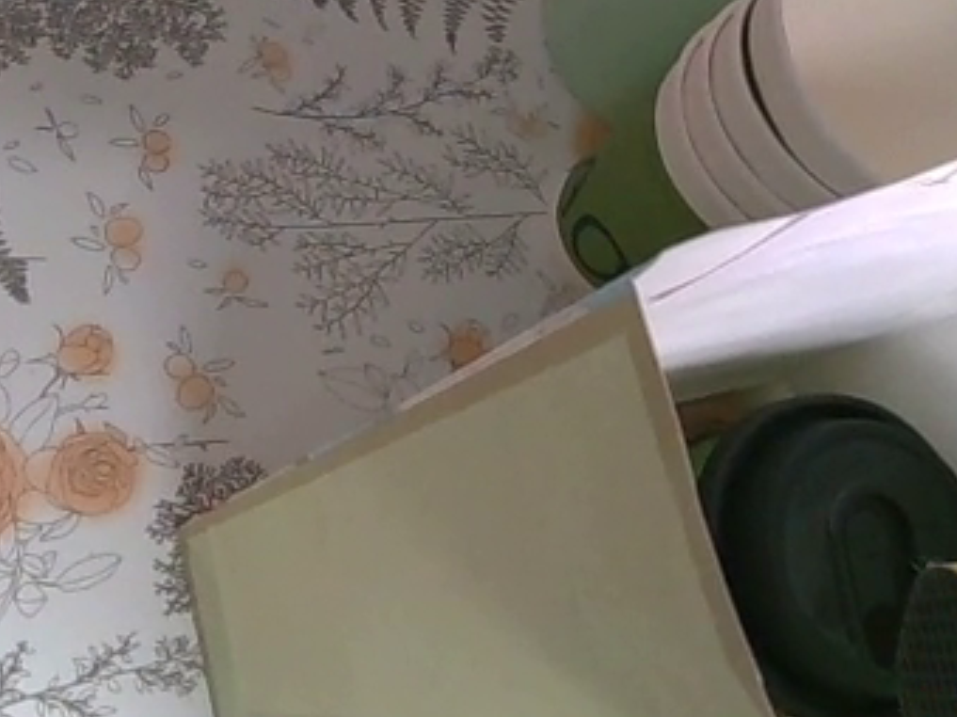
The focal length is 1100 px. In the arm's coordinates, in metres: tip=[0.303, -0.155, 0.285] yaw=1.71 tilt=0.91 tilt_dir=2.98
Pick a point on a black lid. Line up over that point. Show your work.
Black lid: at (831, 501)
Where the gripper would land: (45, 676)
Gap right in the picture ≈ 0.185 m
Gap up in the picture ≈ 0.039 m
Picture right, in the arm's axes = (cos(yaw), sin(yaw)) = (cos(1.71), sin(1.71)) = (-0.139, 0.990)
Picture up, in the arm's axes = (-sin(yaw), cos(yaw)) = (-0.990, -0.139)
Move = gap right * picture right + gap up * picture up = 0.185 * (-0.139, 0.990) + 0.039 * (-0.990, -0.139) = (-0.064, 0.178) m
Target = tip + move = (0.303, -0.155) + (-0.064, 0.178) = (0.239, 0.023) m
Length of the move = sqrt((-0.064)^2 + 0.178^2) = 0.189 m
Lined up before the move (within 0.02 m)? 0.189 >= 0.02, so no
